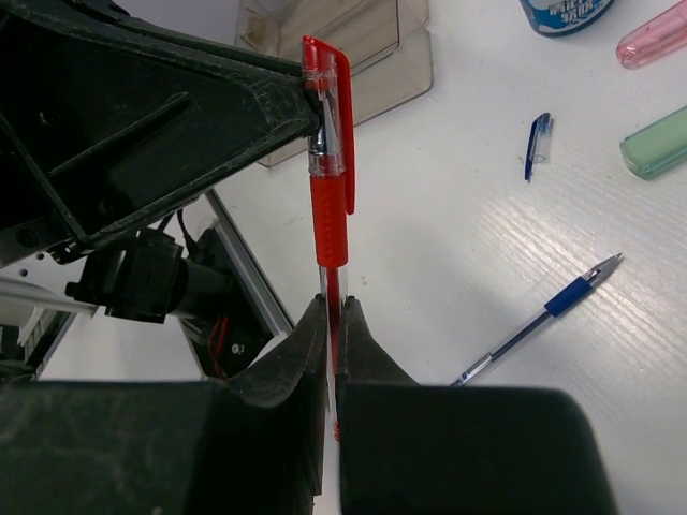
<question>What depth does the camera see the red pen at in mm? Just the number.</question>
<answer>121</answer>
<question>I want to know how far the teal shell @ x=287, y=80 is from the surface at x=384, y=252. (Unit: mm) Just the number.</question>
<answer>Not in this picture</answer>
